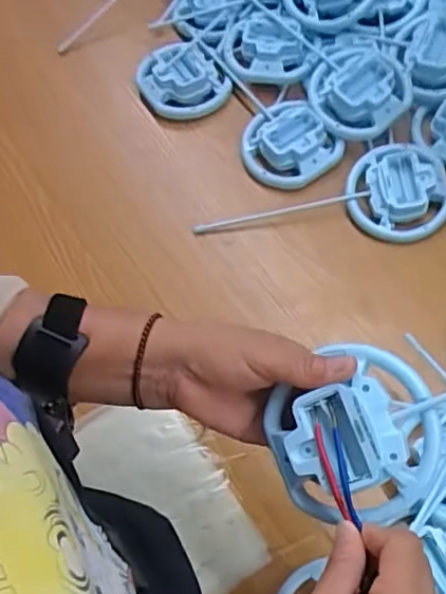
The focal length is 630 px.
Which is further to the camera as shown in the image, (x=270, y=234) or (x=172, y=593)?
(x=270, y=234)

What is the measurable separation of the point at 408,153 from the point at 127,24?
0.414 m

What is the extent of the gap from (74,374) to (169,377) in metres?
0.058

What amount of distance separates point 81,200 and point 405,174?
1.108 ft

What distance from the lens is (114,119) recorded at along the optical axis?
2.513 ft

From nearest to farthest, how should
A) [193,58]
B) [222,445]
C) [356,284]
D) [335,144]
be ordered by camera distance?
[222,445] < [356,284] < [335,144] < [193,58]

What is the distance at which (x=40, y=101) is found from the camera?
0.805m

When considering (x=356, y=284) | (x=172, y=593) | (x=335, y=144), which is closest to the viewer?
(x=172, y=593)

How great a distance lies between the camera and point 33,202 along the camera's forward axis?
2.383 feet

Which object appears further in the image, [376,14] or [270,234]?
[376,14]

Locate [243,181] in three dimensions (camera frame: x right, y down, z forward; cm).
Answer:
(2.4, -11.8, 69.2)

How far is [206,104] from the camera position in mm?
750

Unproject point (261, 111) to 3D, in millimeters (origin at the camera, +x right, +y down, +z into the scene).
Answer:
(45, -197, 723)

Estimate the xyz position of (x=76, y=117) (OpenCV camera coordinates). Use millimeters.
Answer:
(-165, -199, 780)

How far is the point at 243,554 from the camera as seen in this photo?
482mm

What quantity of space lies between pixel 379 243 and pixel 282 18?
30.4 centimetres

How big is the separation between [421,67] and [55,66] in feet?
1.438

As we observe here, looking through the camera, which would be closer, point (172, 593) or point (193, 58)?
point (172, 593)

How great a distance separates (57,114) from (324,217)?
0.349 m

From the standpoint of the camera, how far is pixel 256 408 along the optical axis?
0.383 meters

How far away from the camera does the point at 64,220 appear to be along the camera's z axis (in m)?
0.704

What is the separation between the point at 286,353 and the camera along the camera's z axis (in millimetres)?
358

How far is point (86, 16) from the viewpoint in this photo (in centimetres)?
87.0
